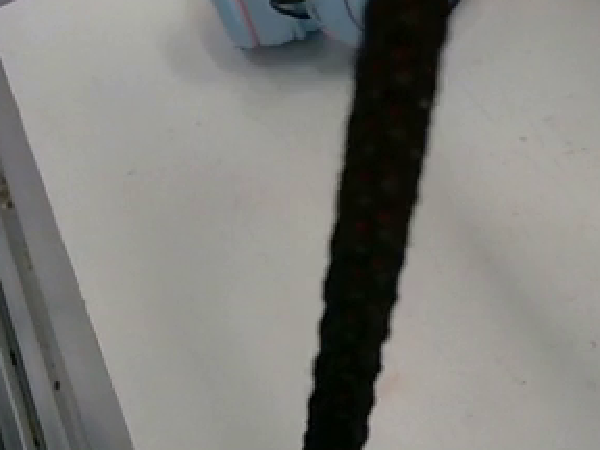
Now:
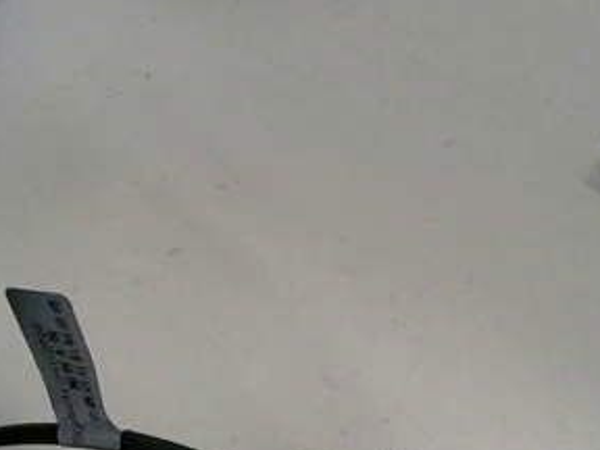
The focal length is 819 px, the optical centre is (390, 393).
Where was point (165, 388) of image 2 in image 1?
out of view
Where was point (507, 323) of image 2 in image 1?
out of view
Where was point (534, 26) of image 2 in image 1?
out of view
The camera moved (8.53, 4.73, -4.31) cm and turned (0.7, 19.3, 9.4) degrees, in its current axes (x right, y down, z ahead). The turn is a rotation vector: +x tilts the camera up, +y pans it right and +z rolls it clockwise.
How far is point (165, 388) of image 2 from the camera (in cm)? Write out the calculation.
In image 1: out of view, so can't triangulate
Estimated depth: about 35.1 cm
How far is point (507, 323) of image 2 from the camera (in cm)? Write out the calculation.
In image 1: out of view, so can't triangulate
Estimated depth: about 37.1 cm
